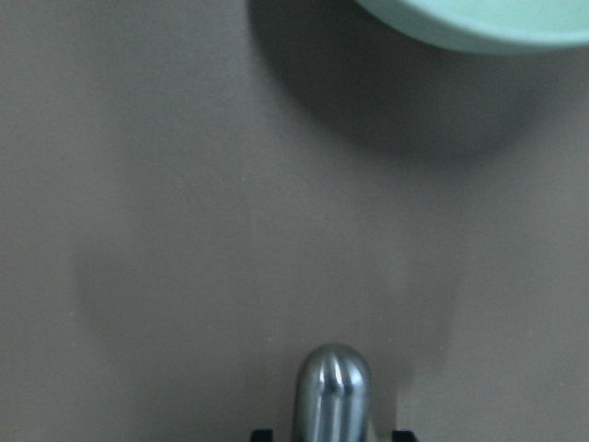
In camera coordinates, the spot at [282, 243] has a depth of 15.5 centimetres.
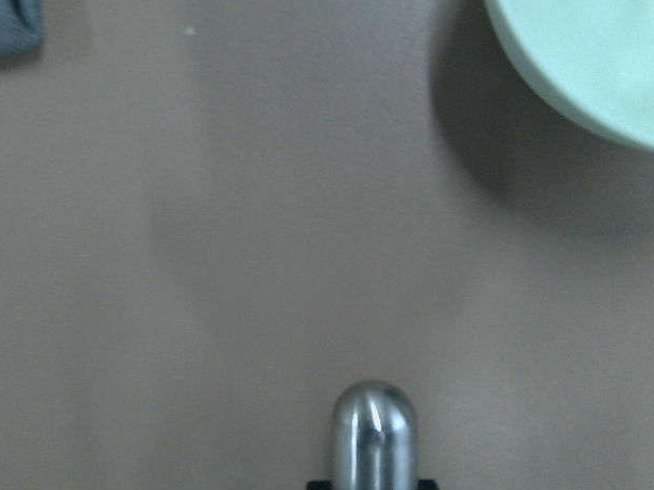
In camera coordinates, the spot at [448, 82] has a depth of 18.7 centimetres.
